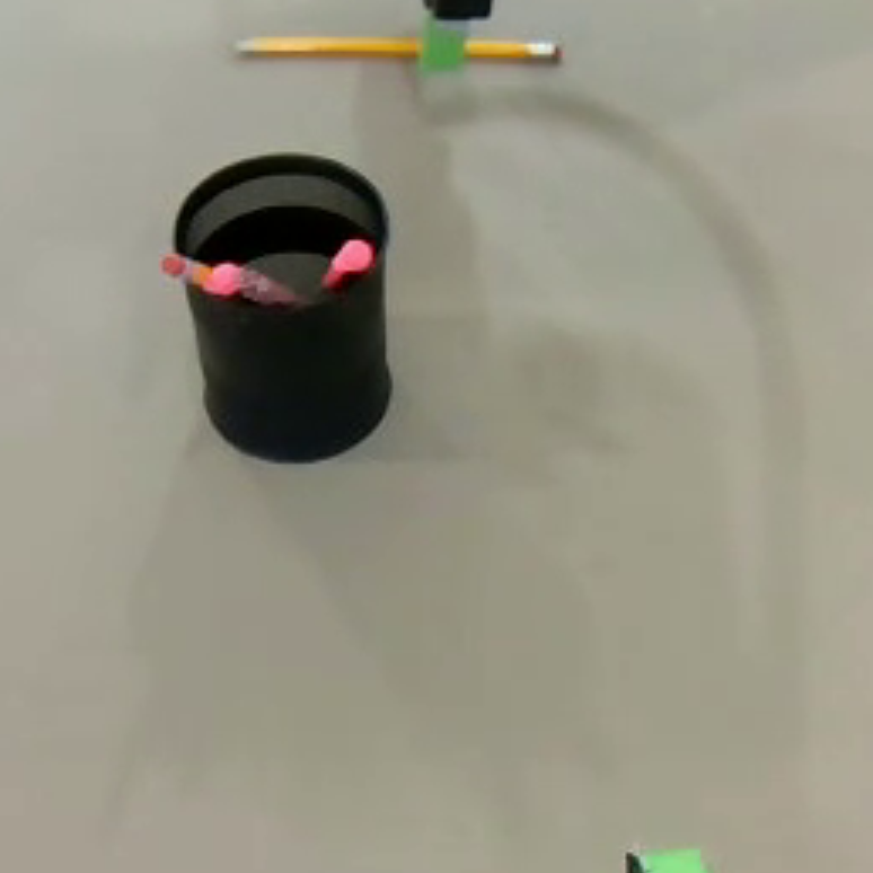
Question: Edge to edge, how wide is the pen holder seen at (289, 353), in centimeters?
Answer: 7.3 cm.

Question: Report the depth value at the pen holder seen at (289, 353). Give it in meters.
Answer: 0.456 m.

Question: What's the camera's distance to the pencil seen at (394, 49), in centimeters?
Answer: 64.7 cm.

